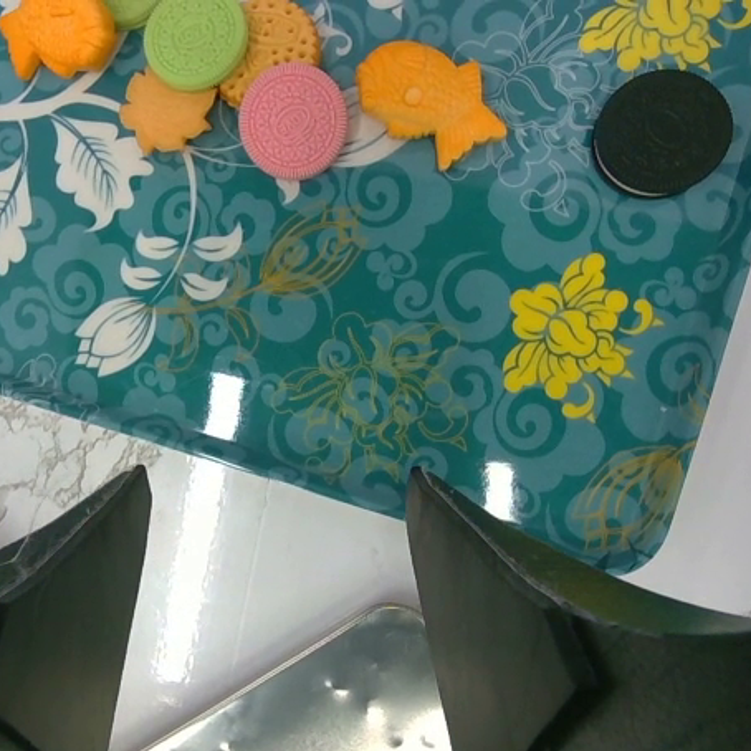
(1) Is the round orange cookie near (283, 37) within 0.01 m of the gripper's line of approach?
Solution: No.
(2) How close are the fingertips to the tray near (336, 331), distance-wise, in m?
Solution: Around 0.135 m.
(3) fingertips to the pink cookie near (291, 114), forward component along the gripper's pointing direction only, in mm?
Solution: Around 174 mm.
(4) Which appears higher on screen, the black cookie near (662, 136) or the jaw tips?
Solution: The black cookie near (662, 136).
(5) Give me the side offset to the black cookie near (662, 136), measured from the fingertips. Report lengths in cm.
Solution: Right 14.3 cm.
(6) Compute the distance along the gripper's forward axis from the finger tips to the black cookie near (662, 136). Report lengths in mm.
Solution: Around 146 mm.
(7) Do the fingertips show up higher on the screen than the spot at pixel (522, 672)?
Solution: Yes.
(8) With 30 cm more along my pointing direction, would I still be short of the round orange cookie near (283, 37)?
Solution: No.
